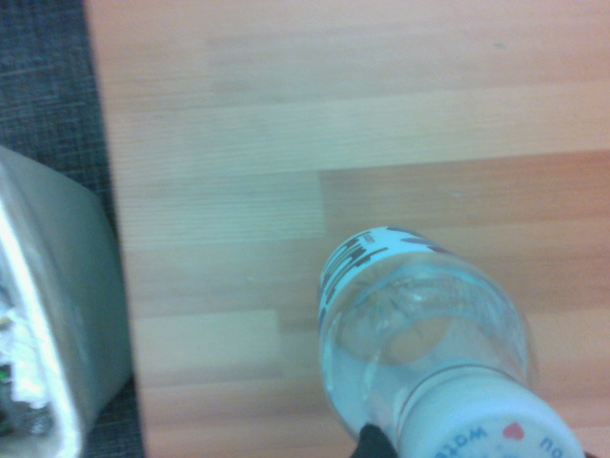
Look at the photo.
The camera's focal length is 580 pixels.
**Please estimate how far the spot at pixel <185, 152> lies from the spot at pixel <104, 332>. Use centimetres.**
32.4 centimetres

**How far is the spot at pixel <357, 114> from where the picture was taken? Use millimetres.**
372 millimetres

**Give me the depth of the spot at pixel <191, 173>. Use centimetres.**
36.8 centimetres

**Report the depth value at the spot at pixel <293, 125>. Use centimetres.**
37.0 centimetres

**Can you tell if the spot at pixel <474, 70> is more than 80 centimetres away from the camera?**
nope

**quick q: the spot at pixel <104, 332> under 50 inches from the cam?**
yep

